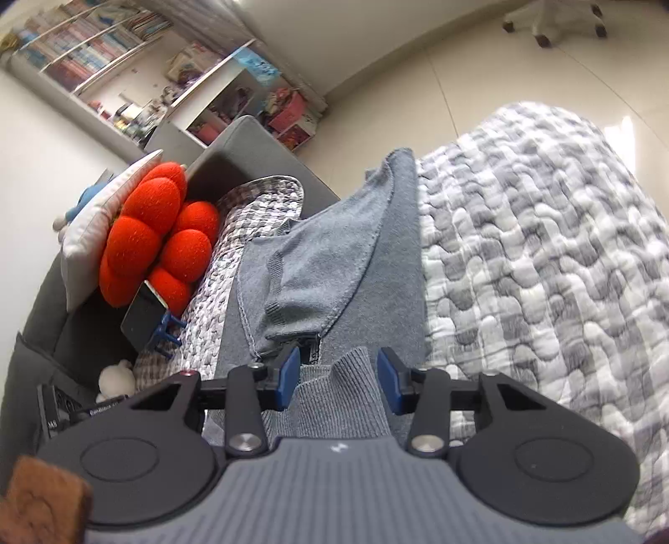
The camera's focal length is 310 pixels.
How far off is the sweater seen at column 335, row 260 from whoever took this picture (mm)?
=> about 308 mm
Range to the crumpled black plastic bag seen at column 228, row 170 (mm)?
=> I can't find the crumpled black plastic bag in this picture.
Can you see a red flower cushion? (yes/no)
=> yes
